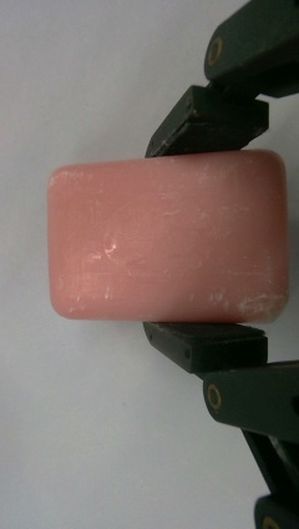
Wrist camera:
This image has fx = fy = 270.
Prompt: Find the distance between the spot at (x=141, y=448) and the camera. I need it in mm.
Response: Roughly 117 millimeters from the viewpoint.

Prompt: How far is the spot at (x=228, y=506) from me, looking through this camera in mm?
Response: About 111 millimeters.

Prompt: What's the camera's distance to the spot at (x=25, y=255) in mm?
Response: I'd estimate 126 millimeters.

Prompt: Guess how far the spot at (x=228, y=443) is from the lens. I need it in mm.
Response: The depth is 111 millimeters.

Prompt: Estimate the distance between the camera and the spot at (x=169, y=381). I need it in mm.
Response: Roughly 115 millimeters from the viewpoint.

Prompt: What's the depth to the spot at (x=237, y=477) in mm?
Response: Estimated at 111 millimeters.

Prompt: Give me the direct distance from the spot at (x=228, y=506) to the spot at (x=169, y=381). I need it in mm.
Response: Close to 57 millimeters.

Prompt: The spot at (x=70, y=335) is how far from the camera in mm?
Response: The spot at (x=70, y=335) sits about 123 millimeters away.

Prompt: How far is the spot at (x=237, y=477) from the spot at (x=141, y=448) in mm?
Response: Straight line: 41 millimeters.

